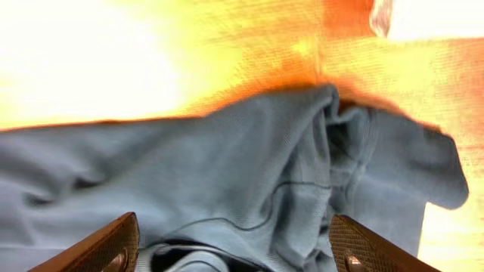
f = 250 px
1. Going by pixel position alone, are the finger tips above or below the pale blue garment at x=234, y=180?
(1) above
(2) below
2
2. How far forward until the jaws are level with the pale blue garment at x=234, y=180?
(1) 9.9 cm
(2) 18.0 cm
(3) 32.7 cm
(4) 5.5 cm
1
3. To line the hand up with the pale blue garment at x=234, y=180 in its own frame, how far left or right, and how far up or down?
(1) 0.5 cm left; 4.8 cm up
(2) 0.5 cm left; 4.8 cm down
2
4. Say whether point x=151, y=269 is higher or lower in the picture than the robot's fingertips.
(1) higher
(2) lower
2
